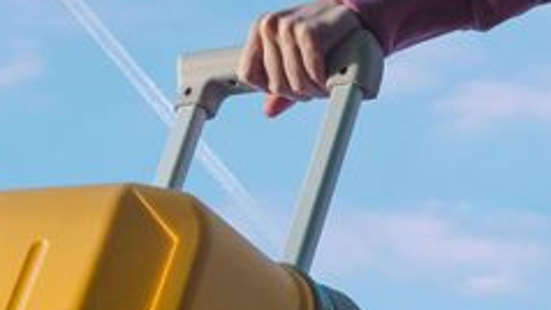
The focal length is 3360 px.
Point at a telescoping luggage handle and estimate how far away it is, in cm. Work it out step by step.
Location: (332, 137)
Endpoints: (174, 121), (353, 128)
Apparent size = sqrt((353 - 174)^2 + (128 - 121)^2) = 179 px
Real size: about 13.0 cm
Depth = focal length * real size / apparent size = 3360 * 13.0 / 179 = 244.0 cm
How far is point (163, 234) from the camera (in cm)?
218.3
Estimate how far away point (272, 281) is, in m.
2.250
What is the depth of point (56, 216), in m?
2.219
